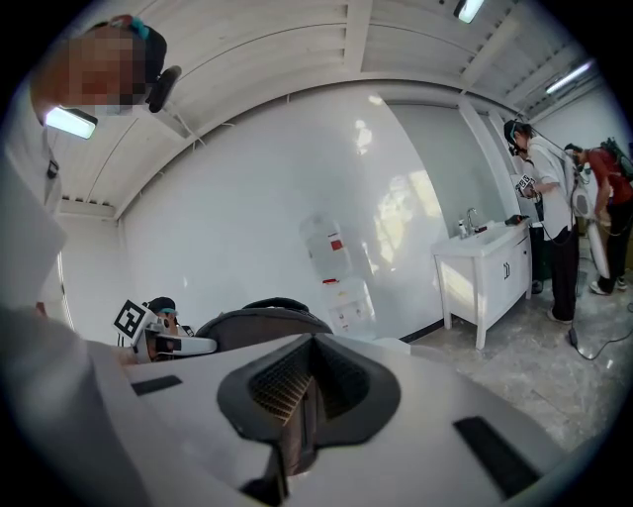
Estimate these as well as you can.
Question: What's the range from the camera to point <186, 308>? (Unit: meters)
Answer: I'd say 1.287 m.

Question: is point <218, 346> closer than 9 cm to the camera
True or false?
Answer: False

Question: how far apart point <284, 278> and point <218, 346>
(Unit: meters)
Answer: 0.998 m

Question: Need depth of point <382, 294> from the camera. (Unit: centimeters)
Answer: Its depth is about 117.3 cm.

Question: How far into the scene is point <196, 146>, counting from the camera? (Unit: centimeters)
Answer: About 118.8 cm from the camera.

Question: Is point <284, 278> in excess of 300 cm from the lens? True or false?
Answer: False

